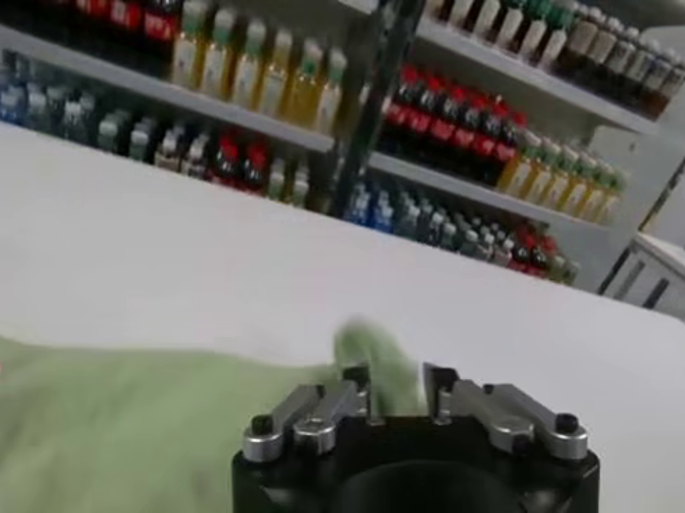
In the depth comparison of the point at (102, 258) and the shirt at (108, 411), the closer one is the shirt at (108, 411).
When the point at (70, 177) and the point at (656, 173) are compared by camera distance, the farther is the point at (656, 173).
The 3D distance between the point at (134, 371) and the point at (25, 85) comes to 50.4 inches.
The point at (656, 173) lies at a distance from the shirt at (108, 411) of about 64.1 inches.
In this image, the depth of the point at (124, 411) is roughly 10.3 inches.
